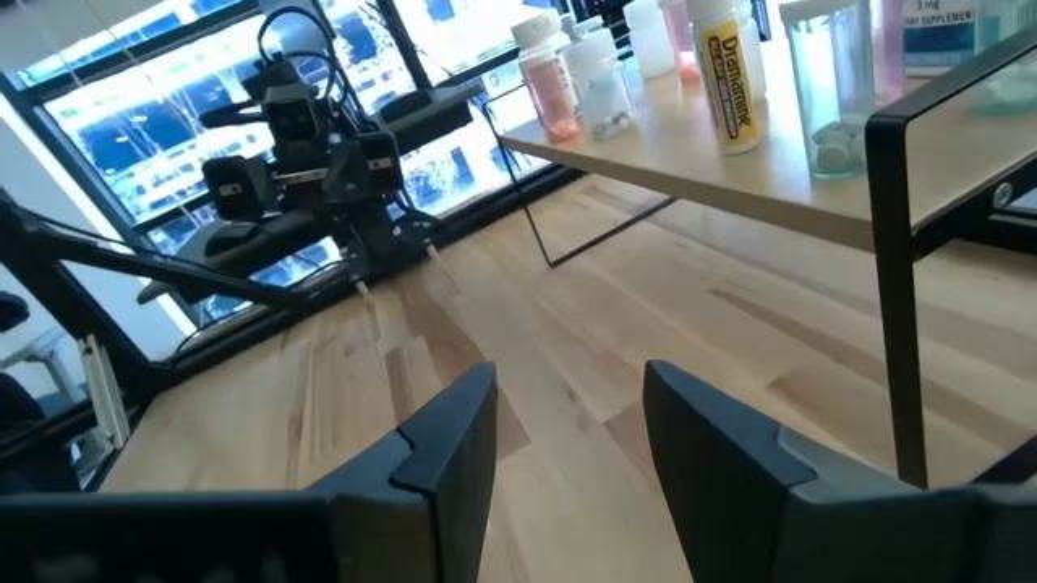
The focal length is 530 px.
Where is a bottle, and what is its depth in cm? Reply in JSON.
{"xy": [715, 47], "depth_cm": 21.7}
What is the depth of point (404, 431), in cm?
7.3
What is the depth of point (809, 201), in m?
0.178
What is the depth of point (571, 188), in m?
0.756
